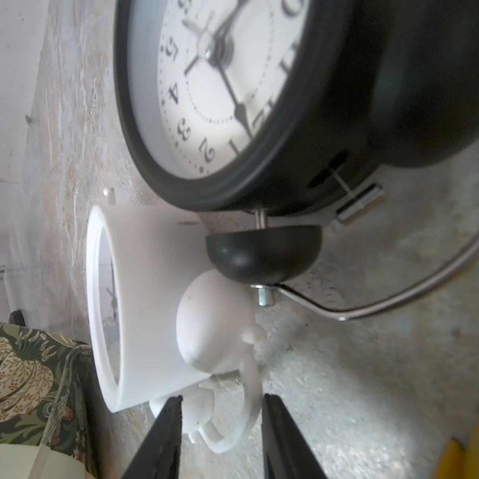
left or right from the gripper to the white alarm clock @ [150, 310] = left
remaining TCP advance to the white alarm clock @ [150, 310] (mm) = 13
